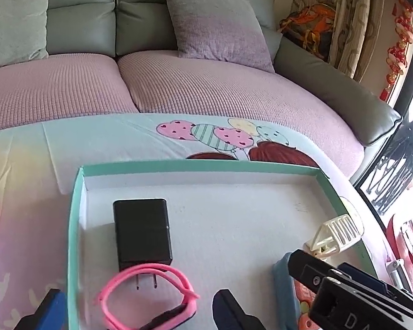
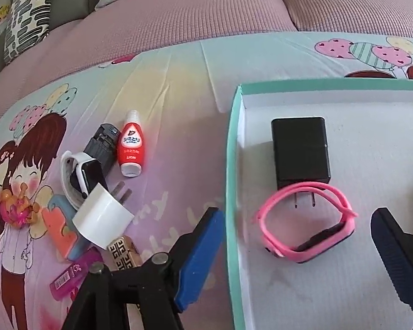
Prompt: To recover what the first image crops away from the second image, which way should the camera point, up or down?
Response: Down

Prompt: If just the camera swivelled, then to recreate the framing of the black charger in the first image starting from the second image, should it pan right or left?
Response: Right

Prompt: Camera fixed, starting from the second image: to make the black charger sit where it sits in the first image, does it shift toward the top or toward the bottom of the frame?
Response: Toward the bottom

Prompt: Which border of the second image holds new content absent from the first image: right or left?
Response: Left

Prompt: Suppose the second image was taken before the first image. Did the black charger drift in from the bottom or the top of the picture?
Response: The top

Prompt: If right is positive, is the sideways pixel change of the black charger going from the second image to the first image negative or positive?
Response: Negative

